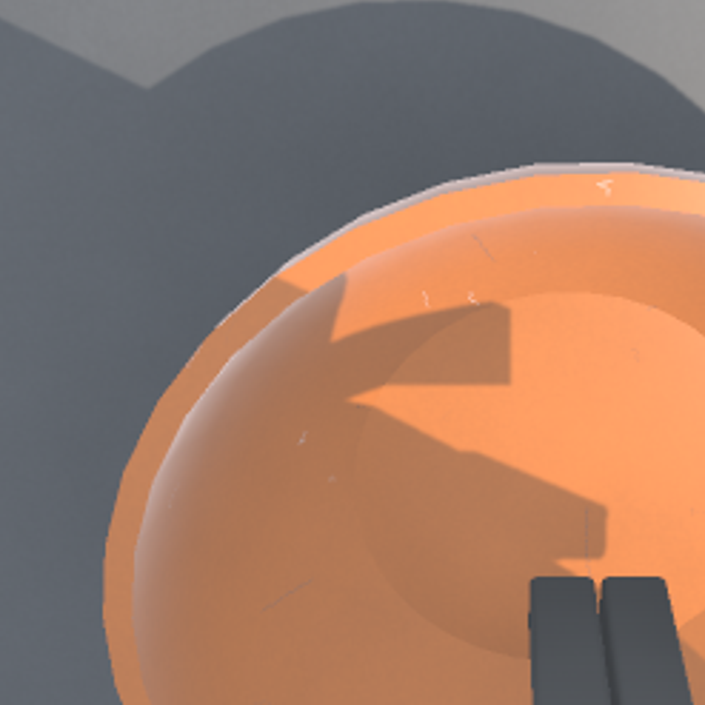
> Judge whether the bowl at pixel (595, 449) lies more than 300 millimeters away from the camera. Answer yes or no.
No.
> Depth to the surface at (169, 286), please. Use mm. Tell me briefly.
About 167 millimeters from the camera.
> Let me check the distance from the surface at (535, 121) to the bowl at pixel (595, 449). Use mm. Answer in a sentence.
It comes to 42 millimeters.
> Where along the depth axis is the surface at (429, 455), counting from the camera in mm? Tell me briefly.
Around 168 millimeters.
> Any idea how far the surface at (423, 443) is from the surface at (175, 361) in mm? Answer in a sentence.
It's about 33 millimeters.
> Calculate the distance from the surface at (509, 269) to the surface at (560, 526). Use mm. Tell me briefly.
38 millimeters or so.
